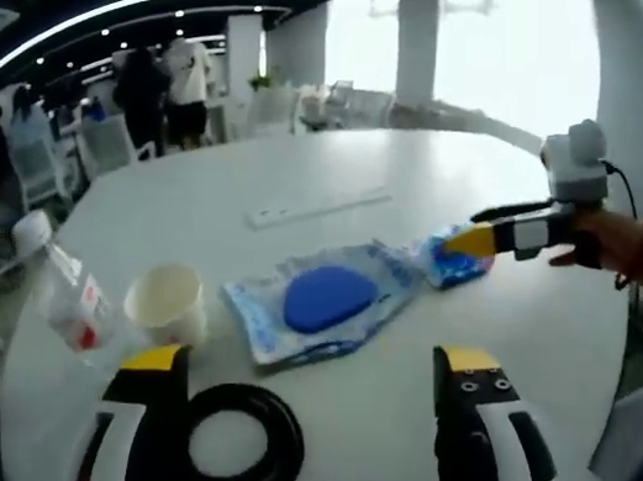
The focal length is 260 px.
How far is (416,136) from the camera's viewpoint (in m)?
1.096

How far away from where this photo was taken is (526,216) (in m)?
0.179

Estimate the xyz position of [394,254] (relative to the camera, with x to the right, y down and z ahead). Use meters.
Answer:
(0.093, 0.018, 0.328)

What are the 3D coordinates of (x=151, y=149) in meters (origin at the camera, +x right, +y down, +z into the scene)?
(-1.429, -0.770, 1.778)

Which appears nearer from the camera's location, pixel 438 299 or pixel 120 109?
pixel 438 299

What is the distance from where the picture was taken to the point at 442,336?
248 millimetres

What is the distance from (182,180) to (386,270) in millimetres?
532

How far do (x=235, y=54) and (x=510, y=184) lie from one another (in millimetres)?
5405

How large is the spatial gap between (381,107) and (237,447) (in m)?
2.653

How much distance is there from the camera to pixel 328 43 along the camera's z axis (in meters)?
3.414

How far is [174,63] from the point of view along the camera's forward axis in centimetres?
164.0

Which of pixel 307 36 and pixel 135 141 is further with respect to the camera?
pixel 307 36

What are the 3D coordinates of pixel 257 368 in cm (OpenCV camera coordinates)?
(-5.8, 11.7, 21.5)

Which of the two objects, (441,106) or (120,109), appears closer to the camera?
(120,109)

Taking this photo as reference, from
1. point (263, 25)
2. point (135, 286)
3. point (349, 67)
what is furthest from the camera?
point (263, 25)

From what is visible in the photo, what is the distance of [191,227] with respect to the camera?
1.324ft

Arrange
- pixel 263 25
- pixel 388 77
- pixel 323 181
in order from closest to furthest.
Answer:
pixel 323 181
pixel 388 77
pixel 263 25

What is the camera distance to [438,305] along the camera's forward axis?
28.6 cm

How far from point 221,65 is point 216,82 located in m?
0.375

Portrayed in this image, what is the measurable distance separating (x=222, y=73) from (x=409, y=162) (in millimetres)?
5371

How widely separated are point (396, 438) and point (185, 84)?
8.447ft

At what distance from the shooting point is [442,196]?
545 millimetres

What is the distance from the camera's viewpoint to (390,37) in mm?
2461
